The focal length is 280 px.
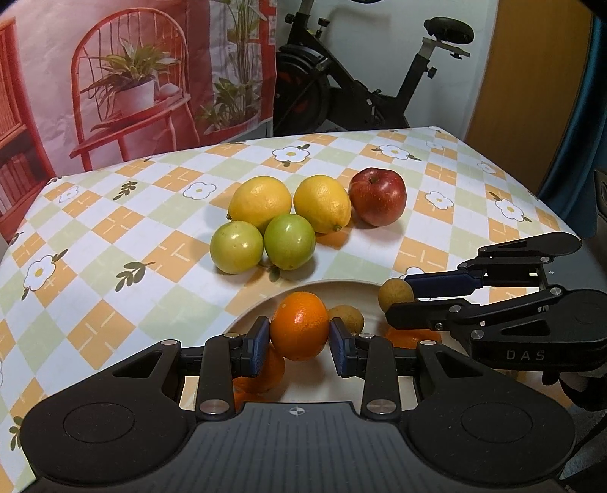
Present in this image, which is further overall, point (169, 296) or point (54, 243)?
point (54, 243)

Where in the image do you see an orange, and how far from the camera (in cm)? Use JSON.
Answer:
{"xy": [300, 326], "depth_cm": 14.7}

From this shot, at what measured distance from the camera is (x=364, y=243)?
0.944ft

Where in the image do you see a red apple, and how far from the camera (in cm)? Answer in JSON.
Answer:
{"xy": [378, 197], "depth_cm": 26.6}

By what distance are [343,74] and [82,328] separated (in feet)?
4.27

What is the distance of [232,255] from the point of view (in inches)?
9.12

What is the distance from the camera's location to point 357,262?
27.1 centimetres

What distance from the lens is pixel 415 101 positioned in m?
1.21

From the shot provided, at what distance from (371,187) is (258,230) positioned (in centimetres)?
11.9

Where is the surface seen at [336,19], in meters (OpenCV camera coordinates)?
(0.208, -1.246, 1.092)

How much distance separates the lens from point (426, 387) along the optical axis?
7.2 centimetres

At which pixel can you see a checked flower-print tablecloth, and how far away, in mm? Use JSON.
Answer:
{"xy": [133, 212], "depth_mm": 311}

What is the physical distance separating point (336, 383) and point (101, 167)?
0.82 metres

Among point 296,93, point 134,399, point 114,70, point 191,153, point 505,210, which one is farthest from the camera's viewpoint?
point 296,93

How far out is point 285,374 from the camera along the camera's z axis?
7.39 inches

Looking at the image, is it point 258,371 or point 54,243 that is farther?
point 54,243

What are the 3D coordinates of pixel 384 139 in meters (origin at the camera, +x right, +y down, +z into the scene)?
(0.163, -0.219, 0.485)

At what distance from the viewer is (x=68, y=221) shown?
0.975 feet

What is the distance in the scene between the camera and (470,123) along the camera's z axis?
70.5cm

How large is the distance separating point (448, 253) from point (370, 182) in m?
0.12
